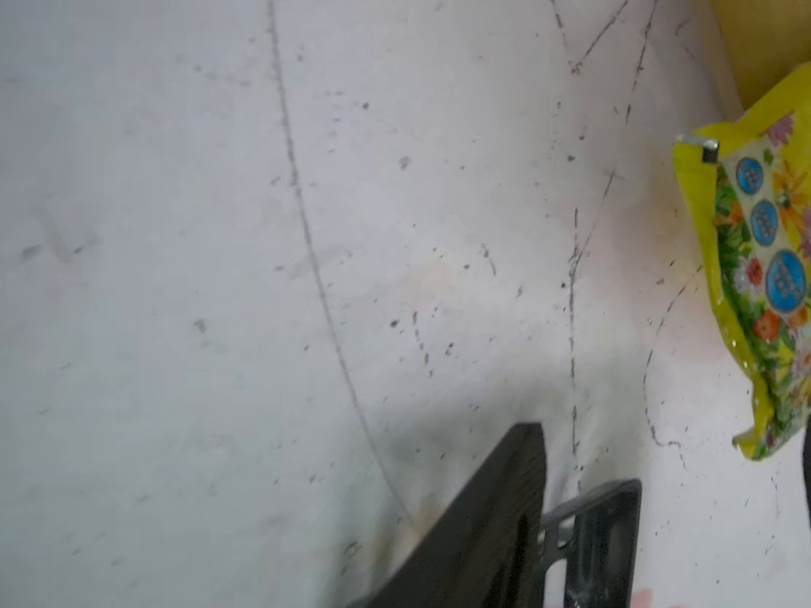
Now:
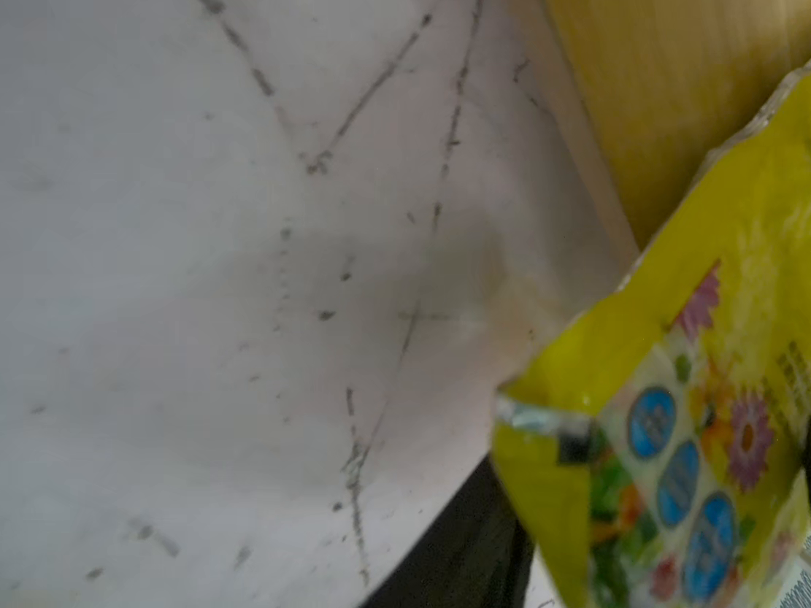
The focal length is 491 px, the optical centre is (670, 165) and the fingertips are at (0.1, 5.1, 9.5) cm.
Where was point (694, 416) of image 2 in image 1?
[775, 191]
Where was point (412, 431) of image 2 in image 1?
[603, 252]
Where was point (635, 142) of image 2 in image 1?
[749, 63]
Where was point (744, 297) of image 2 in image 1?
out of view
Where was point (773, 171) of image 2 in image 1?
out of view
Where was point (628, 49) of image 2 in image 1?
out of view
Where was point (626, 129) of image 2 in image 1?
[744, 47]
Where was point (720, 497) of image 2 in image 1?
[794, 256]
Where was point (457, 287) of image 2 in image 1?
[635, 162]
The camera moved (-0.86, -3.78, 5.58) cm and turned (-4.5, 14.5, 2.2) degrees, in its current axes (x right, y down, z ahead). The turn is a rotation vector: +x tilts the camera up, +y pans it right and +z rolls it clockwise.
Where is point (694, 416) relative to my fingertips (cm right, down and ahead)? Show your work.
Same point in image 1: (775, 191)
Lens distortion: small
Corrected for the turn = (775, 191) rotated by (4.5, -14.5, -2.2) degrees = (649, 150)
Parallax in y = 150 - 416 = -266 px
Pixels from centre = 150 - 165 = -15 px
Depth = (focal length × move down - pixels from centre × move ahead) / parallax = (491 × (-3.78) - (-15) × 5.58) / (-266) = (-1855.98 - (-83.7)) / (-266) = -1772.28 / (-266) = 6.7 cm
Right of the camera ≈ 0.3 cm
Down from the camera ≈ 3.2 cm
Offset = (right, down, depth) - fingertips = (0.3, 3.2, 6.7) - (0.1, 5.1, 9.5) = (0.2, -1.9, -2.8) cm
If I closed now, would that point be between the fingertips? no
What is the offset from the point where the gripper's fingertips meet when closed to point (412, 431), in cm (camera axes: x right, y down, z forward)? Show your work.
Same point in image 1: (603, 252)
Lens distortion: small
Corrected for the turn = (603, 252) rotated by (4.5, -14.5, -2.2) degrees = (473, 222)
Parallax in y = 222 - 431 = -209 px
Pixels from centre = 222 - 165 = 57 px
Depth = (focal length × move down - pixels from centre × move ahead) / parallax = (491 × (-3.78) - 57 × 5.58) / (-209) = (-1855.98 - 318.06) / (-209) = -2174.04 / (-209) = 10.4 cm
Right of the camera ≈ -5.5 cm
Down from the camera ≈ 5.3 cm
Offset = (right, down, depth) - fingertips = (-5.5, 5.3, 10.4) - (0.1, 5.1, 9.5) = (-5.6, 0.2, 0.9) cm
If I closed now, would that point be between the fingertips? no
